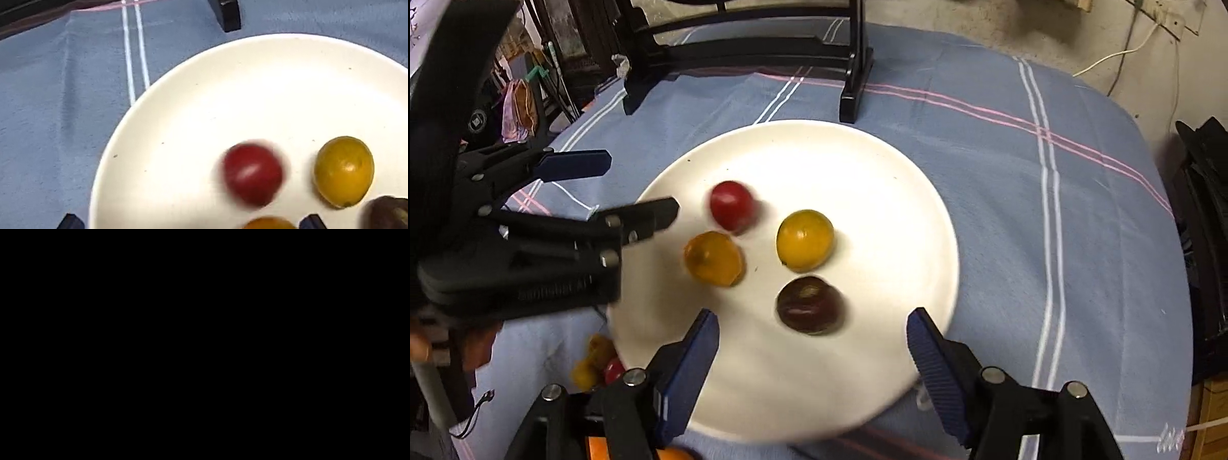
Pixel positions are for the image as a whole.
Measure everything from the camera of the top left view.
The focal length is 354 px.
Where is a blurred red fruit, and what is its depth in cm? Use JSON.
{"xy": [251, 171], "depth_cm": 18.9}
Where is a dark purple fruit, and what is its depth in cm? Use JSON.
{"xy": [398, 227], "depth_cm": 17.4}
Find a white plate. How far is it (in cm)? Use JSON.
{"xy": [304, 84], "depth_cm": 24.9}
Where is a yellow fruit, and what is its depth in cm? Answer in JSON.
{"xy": [342, 171], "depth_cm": 18.6}
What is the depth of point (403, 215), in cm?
17.7
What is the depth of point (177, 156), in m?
0.230
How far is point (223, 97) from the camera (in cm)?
24.8
